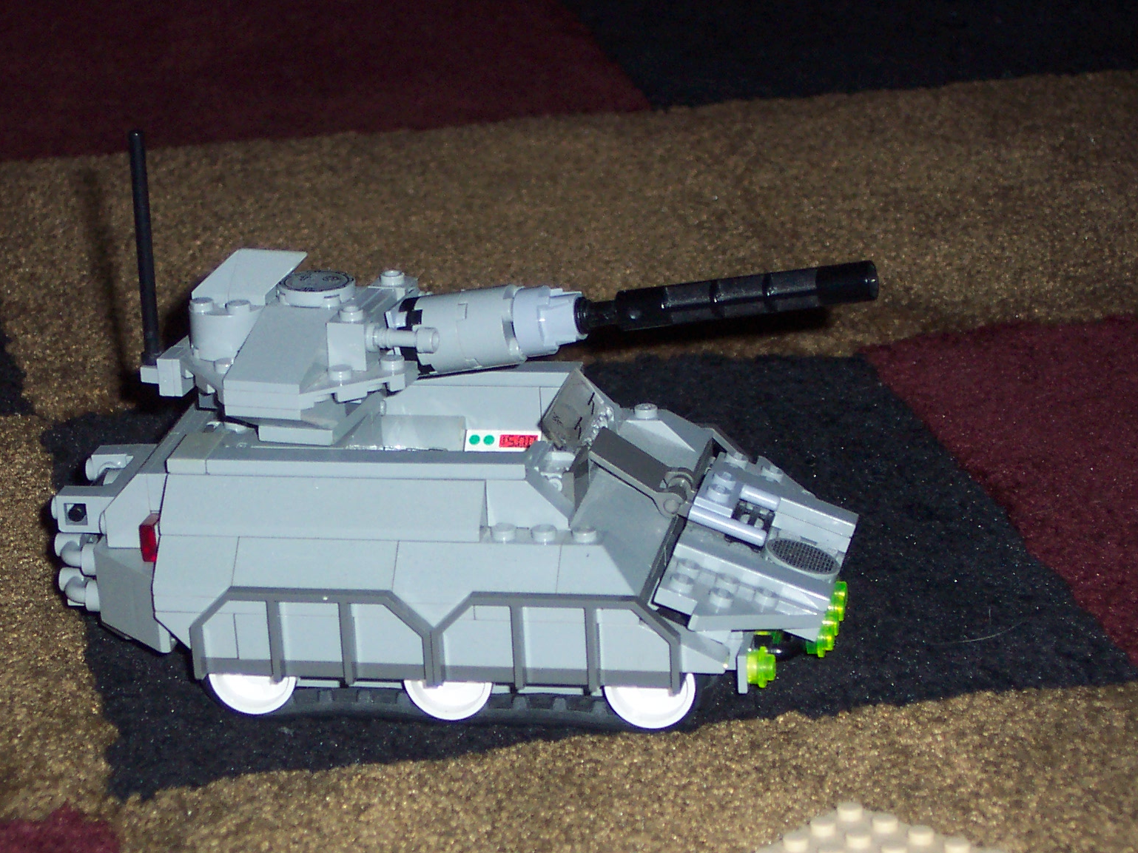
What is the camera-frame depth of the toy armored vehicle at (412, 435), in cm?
79.4
